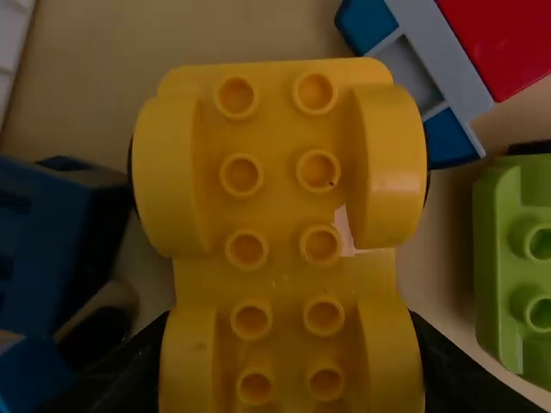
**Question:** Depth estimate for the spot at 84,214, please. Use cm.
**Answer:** 6.1 centimetres

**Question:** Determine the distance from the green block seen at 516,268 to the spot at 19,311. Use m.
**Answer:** 0.103 metres

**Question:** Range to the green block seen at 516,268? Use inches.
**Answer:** 3.0 inches

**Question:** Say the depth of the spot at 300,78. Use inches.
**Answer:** 2.6 inches

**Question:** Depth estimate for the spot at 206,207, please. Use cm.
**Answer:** 6.8 centimetres

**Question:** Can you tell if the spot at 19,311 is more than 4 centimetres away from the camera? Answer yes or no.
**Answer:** Yes

